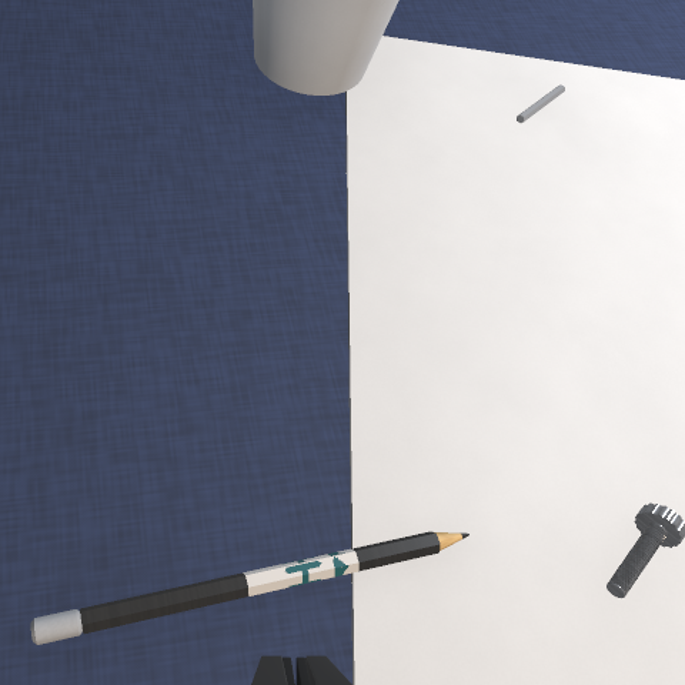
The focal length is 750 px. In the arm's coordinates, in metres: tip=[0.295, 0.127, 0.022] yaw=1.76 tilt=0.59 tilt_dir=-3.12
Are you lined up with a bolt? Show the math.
Bolt: pixel (652, 535)
Spot straight below the gripper: below the image
Offset right in the image ≈ 0.126 m
Offset up in the image ≈ 0.053 m
Image right, in the arm's axes = (cos(yaw), sin(yaw)) = (cos(1.76), sin(1.76)) = (-0.188, 0.982)
Image up, in the arm's axes = (-sin(yaw), cos(yaw)) = (-0.982, -0.188)
Move = offset right × image right + offset up × image up = 0.126 × (-0.188, 0.982) + 0.053 × (-0.982, -0.188) = (-0.076, 0.114) m
Goal = tip + move = (0.295, 0.127) + (-0.076, 0.114) = (0.219, 0.241) m
Length of the move = √((-0.076)² + 0.114²) = 0.137 m
Lined up (within 0.02 m)? 0.137 ≥ 0.02, so no
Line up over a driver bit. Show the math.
Driver bit: pixel (540, 103)
Spot straight below the gripper: below the image
Offset right in the image ≈ 0.142 m
Offset up in the image ≈ 0.272 m
Image right, in the arm's axes = (cos(yaw), sin(yaw)) = (cos(1.76), sin(1.76)) = (-0.188, 0.982)
Image up, in the arm's axes = (-sin(yaw), cos(yaw)) = (-0.982, -0.188)
Move = offset right × image right + offset up × image up = 0.142 × (-0.188, 0.982) + 0.272 × (-0.982, -0.188) = (-0.294, 0.088) m
Goal = tip + move = (0.295, 0.127) + (-0.294, 0.088) = (0.001, 0.215) m
Length of the move = √((-0.294)² + 0.088²) = 0.307 m
Lined up before the move (within 0.02 m)? 0.307 ≥ 0.02, so no
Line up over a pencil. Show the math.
Pencil: pixel (237, 587)
Spot straight below the gripper: below the image
Offset right in the image ≈ -0.005 m
Offset up in the image ≈ 0.033 m
Image right, in the arm's axes = (cos(yaw), sin(yaw)) = (cos(1.76), sin(1.76)) = (-0.188, 0.982)
Image up, in the arm's axes = (-sin(yaw), cos(yaw)) = (-0.982, -0.188)
Move = offset right × image right + offset up × image up = -0.005 × (-0.188, 0.982) + 0.033 × (-0.982, -0.188) = (-0.031, -0.011) m
Goal = tip + move = (0.295, 0.127) + (-0.031, -0.011) = (0.264, 0.116) m
Length of the move = √((-0.031)² + (-0.011)²) = 0.033 m
Lined up before the move (within 0.02 m)? 0.033 ≥ 0.02, so no
